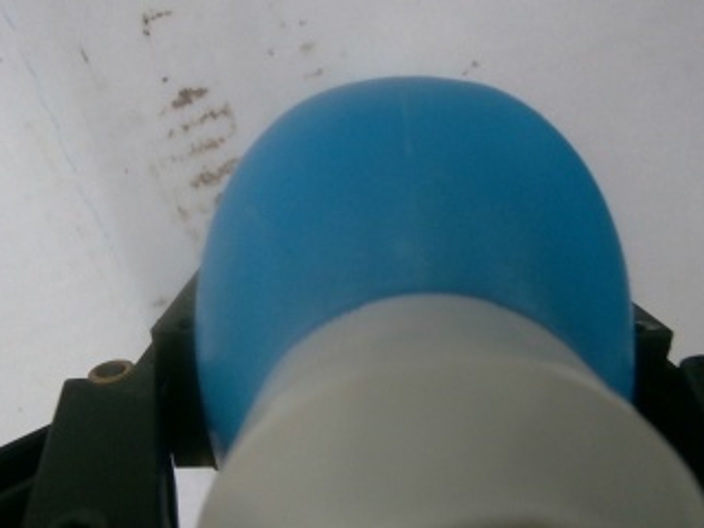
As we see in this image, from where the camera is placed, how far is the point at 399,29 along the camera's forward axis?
193mm

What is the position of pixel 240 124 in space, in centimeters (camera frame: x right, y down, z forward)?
(-4.8, -6.0, 20.5)

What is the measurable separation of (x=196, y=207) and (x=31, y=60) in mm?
93

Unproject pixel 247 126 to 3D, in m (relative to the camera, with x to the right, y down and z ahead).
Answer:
(-0.045, -0.059, 0.205)

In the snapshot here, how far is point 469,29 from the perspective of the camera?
19.2 cm

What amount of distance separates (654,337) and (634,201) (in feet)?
0.435

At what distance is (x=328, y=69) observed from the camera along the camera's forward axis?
7.80 inches

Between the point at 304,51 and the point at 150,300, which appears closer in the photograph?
the point at 304,51

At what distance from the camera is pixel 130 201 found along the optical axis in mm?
215

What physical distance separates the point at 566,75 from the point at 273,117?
122 millimetres

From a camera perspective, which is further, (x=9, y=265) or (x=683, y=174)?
(x=9, y=265)

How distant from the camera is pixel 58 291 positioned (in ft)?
0.744

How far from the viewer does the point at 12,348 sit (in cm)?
23.5

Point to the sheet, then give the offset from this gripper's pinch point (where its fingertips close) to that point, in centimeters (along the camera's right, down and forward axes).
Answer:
(7,221), offset (-16.9, -2.8, 10.5)

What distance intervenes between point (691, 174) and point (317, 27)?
168mm

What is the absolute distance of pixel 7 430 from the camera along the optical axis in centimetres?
24.7

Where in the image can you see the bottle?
[414, 221]

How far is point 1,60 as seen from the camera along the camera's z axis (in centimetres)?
20.2
